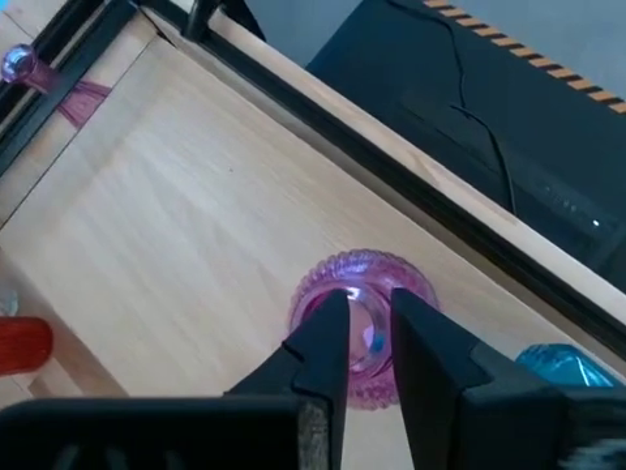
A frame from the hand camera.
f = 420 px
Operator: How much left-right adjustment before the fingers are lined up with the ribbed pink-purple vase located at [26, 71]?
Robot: From here, 0.261 meters to the left.
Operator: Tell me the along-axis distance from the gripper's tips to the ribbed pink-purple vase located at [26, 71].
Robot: Looks like 0.274 meters.
